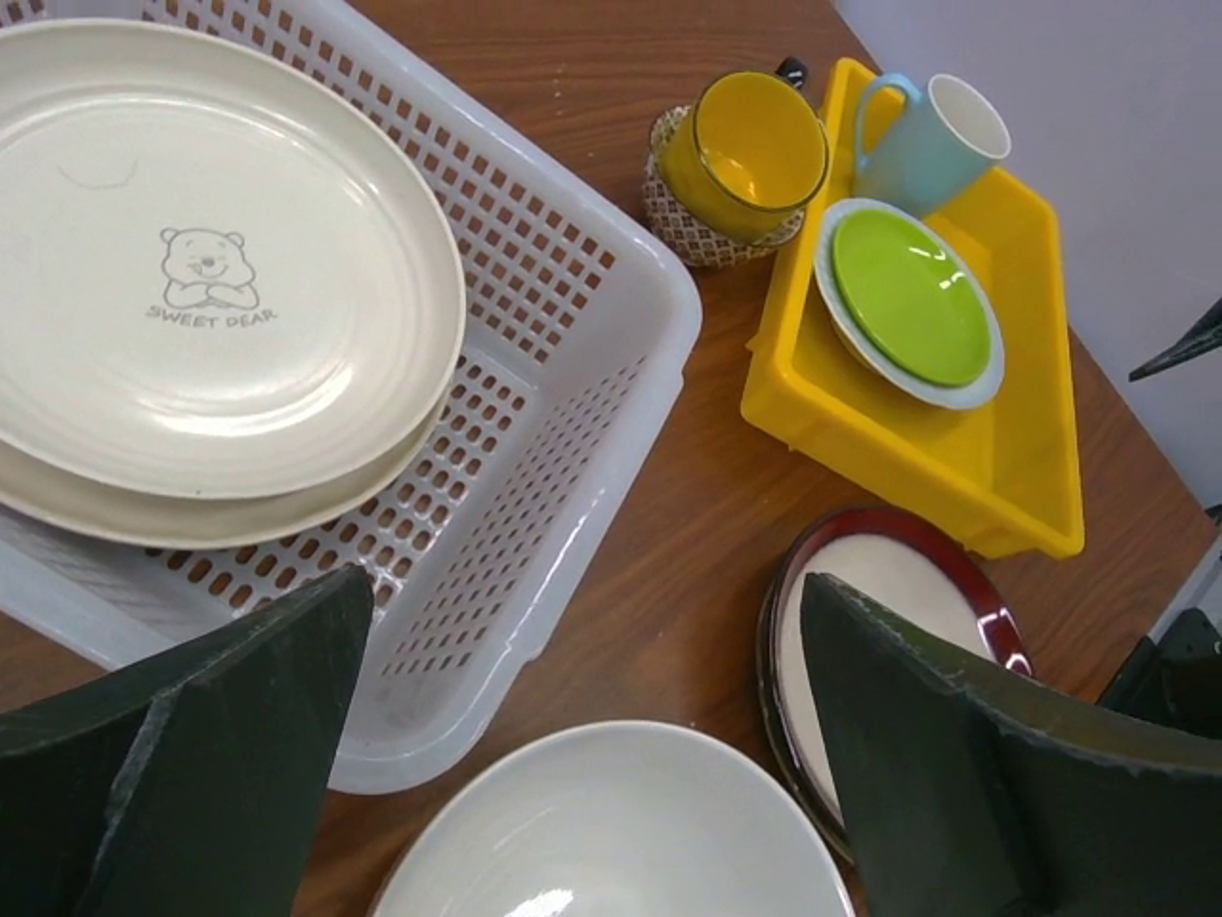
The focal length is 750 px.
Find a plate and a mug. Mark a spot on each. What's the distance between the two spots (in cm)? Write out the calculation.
Plate: at (235, 314), depth ~ 29.2 cm
Mug: at (948, 138), depth ~ 54.7 cm
Gap across the image ~ 43.4 cm
Depth gap = 54.7 - 29.2 = 25.5 cm
Total distance = sqrt(gap across the image**2 + depth gap**2) = sqrt(43.4**2 + 25.5**2) = 50.3 cm
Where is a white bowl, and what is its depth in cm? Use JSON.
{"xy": [608, 820], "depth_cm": 28.6}
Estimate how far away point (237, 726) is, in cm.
9.6
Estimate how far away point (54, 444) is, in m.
0.242
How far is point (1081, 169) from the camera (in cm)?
72.3
